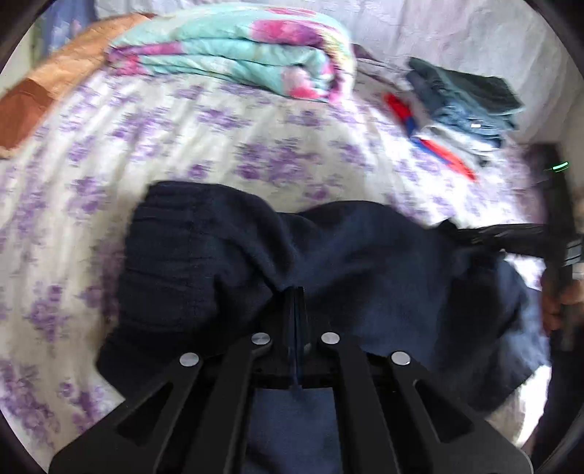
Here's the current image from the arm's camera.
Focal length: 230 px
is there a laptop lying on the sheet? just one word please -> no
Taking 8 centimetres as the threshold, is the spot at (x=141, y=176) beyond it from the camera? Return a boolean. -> true
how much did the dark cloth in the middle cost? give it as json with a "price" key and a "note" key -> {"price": null, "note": "can't tell the price from a photo"}
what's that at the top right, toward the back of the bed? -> a stack of folded fabric items
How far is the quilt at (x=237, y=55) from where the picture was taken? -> approximately 22.9 centimetres
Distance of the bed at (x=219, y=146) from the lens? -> approximately 18.3 centimetres
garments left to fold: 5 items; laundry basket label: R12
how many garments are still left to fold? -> there are 5 items left to fold.
